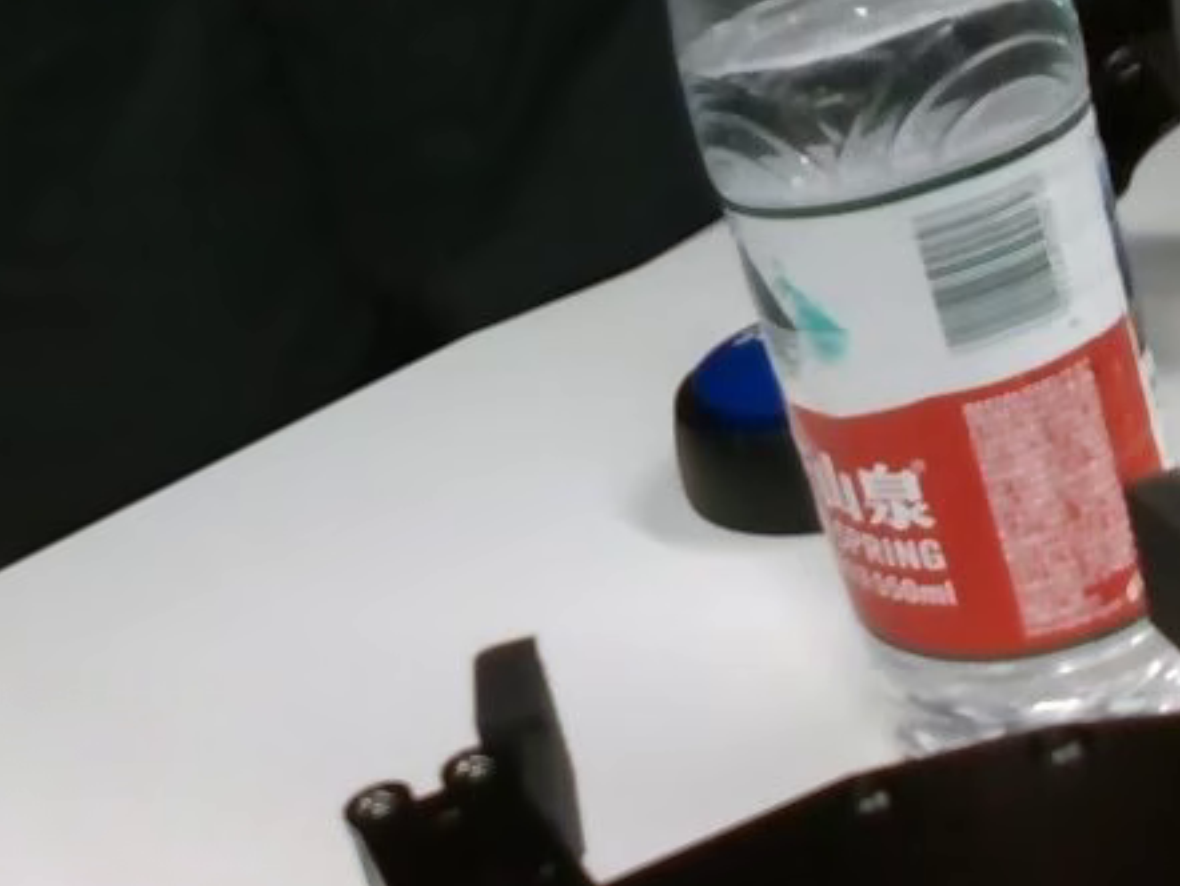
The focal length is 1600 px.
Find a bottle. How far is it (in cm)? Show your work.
Location: (876, 38)
Opposite edges: (730, 214), (1097, 142)
Size in the image = sqrt((1097 - 730)^2 + (214 - 142)^2) = 374 px
True size ≈ 6.0 cm
Depth = focal length * true size / size in the image = 1600 * 6.0 / 374 = 25.7 cm
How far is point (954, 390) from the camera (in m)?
0.269
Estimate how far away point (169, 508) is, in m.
0.602
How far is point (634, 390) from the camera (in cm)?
55.0
